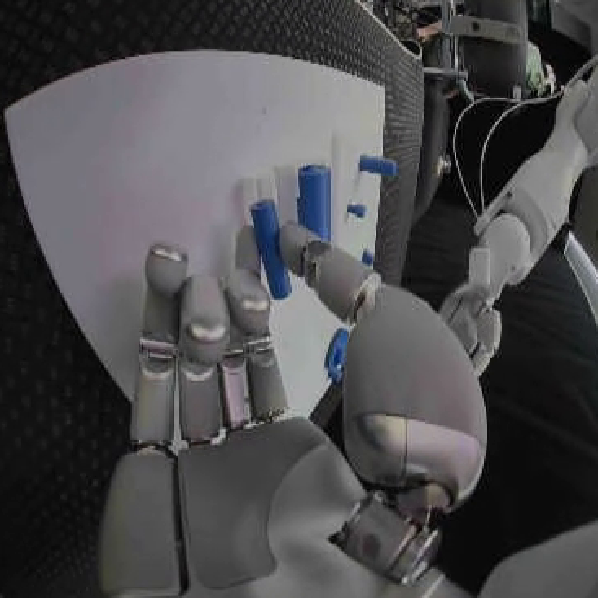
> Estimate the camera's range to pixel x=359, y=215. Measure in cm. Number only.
23.7
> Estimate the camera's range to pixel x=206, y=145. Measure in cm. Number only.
10.7
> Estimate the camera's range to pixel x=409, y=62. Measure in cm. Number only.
32.8
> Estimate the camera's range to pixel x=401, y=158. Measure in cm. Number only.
40.3
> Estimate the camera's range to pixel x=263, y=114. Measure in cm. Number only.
12.9
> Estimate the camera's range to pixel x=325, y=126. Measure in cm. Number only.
18.1
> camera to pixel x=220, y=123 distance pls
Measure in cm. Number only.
10.9
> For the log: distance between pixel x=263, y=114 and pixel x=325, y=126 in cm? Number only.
7.8
